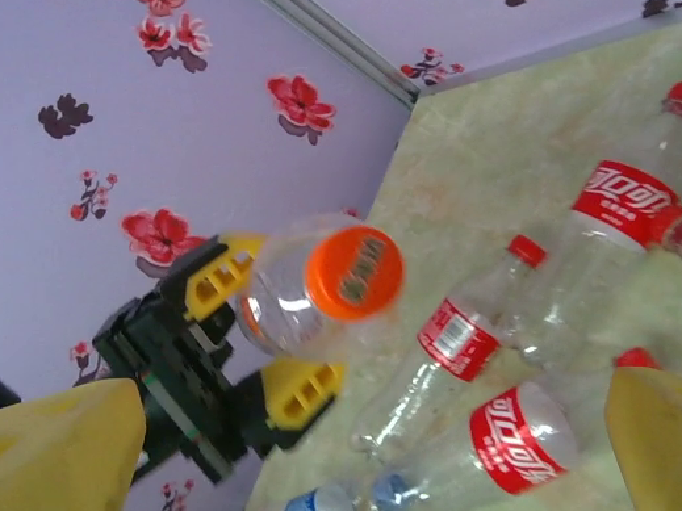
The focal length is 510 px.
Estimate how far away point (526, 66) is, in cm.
62.4
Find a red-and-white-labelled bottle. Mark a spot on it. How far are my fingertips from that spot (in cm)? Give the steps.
Where the fingertips would meet: pixel (373, 399), depth ≈ 9.3 cm
Red-and-white-labelled bottle: pixel (455, 343), depth ≈ 42.2 cm
Forward = object depth - fingertip depth = 42.2 - 9.3 = 32.9 cm
Right of the fingertips ≈ 7.4 cm
Down from the fingertips ≈ 8.3 cm
Straight-line distance = √(forward² + right² + down²) = √(32.9² + 7.4² + 8.3²) = 34.7 cm
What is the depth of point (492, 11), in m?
0.61
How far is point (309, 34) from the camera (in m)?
0.77
